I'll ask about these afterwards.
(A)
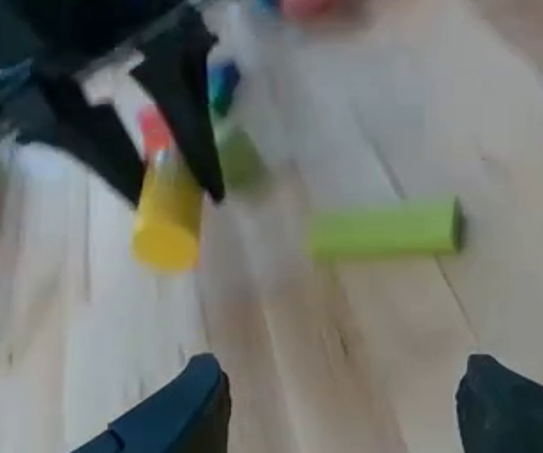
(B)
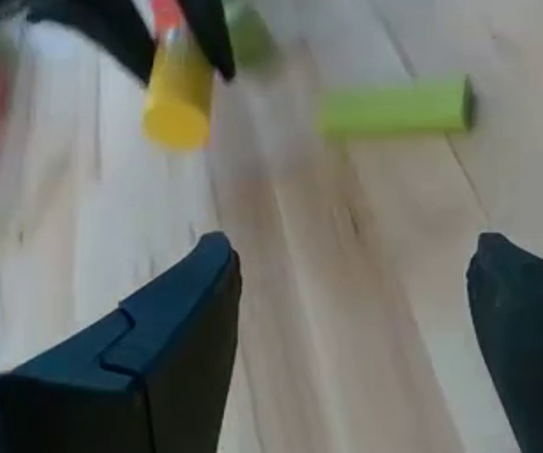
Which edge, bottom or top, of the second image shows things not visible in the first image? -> Bottom.
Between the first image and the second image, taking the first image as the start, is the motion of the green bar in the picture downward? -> No.
